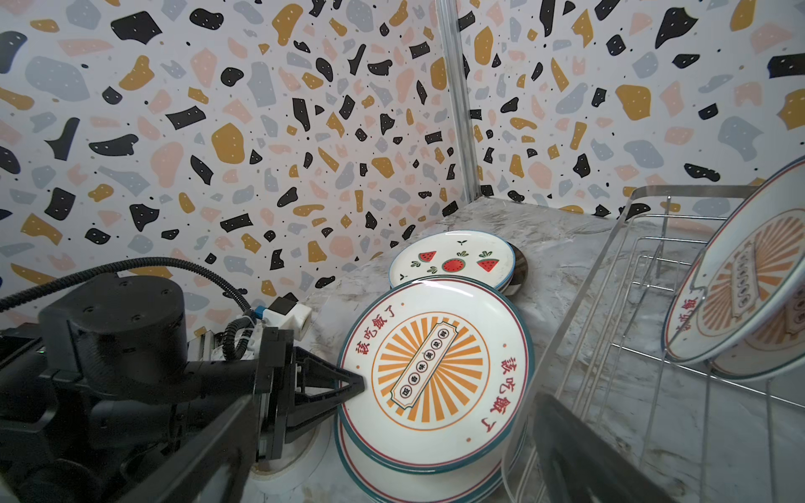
[INFO] the dish rack near (711, 435) left/right from fingers (centimetres): right 25.8
[INFO] TCP to the racked plate near (730, 266) along tool axis (centimetres): 16.8
[INFO] the racked plate near (730, 266) left-right relation to gripper: right
[INFO] depth at the dish rack near (711, 435) (centimetres): 22.8
